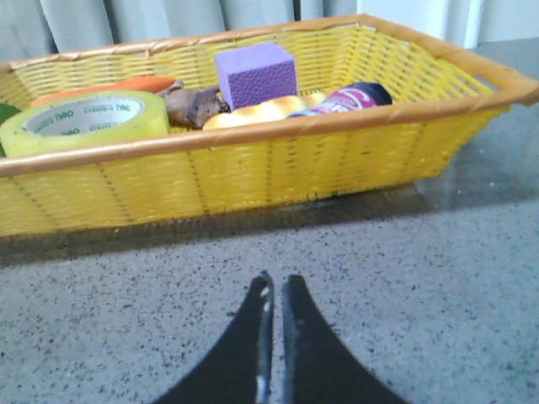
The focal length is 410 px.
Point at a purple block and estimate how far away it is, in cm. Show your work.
Pixel: (257, 73)
Endpoints: (219, 82), (295, 66)
Apparent size = √((295 − 219)² + (82 − 66)²) = 78 px
Physical size ≈ 6.9 cm
Distance = focal length × physical size ÷ apparent size = 410 × 6.9 ÷ 78 = 36.3 cm
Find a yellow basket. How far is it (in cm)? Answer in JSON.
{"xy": [448, 90], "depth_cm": 27.3}
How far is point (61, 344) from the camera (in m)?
0.190
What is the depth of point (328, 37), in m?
0.439
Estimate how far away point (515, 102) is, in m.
0.208
